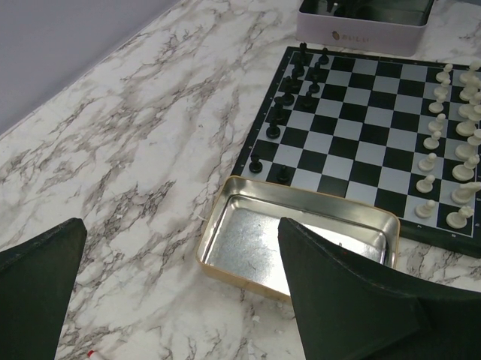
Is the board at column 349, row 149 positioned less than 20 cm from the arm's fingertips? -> nope
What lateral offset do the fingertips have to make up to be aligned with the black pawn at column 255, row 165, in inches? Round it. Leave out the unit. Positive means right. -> 3
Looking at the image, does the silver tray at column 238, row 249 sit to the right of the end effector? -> yep
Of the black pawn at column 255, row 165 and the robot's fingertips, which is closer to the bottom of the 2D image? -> the robot's fingertips
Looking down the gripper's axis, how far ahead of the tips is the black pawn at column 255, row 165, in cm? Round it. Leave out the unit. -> 21
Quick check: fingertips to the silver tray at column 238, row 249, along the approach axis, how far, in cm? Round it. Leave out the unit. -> 11
